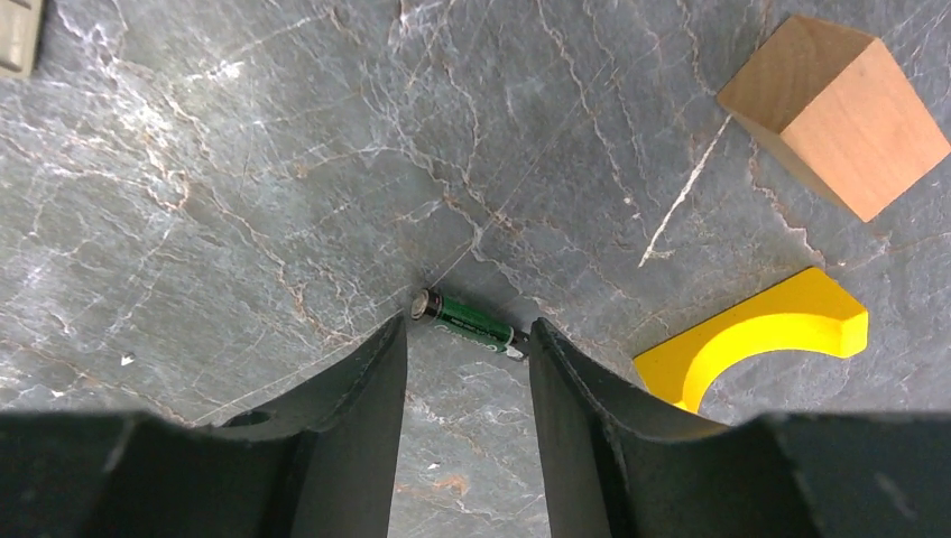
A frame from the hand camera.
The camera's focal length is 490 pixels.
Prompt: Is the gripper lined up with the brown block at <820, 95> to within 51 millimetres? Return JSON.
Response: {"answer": false}

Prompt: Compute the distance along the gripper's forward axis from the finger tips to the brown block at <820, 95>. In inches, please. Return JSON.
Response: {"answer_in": 0.5}

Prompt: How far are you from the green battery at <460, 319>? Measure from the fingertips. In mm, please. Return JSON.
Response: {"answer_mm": 5}

